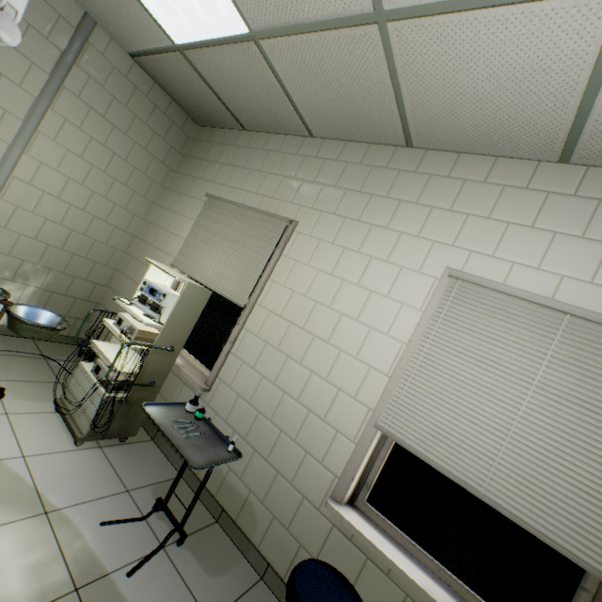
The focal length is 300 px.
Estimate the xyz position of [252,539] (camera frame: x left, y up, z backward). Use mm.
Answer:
(347, -1707, -2154)

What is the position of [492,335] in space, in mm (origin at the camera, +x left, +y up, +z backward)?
(-1132, -203, -1780)

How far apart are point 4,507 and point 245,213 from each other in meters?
2.71

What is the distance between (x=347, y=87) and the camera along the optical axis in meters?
2.15

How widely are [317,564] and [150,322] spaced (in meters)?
1.96

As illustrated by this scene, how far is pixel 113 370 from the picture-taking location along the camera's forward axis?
2312 mm

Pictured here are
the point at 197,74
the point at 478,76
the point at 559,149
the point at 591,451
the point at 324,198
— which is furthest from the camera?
the point at 197,74

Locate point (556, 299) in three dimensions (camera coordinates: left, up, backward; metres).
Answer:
(-1.46, 0.01, -1.72)

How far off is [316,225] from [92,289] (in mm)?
3039

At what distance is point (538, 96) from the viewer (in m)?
1.58

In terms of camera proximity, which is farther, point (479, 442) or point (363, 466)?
point (363, 466)

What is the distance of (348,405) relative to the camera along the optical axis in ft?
6.89

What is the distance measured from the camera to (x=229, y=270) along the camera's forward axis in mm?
2957

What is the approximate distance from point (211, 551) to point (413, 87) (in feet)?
10.9

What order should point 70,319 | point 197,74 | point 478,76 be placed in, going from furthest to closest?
point 70,319, point 197,74, point 478,76

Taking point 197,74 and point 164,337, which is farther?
point 197,74

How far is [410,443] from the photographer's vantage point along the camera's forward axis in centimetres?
182

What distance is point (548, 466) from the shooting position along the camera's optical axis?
1.51 metres

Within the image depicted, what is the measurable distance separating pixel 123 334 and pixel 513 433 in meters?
2.76

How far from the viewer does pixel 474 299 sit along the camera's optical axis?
6.16 ft

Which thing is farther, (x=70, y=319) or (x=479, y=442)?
(x=70, y=319)

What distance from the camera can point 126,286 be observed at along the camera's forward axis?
3801mm

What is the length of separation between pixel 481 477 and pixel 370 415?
0.67m
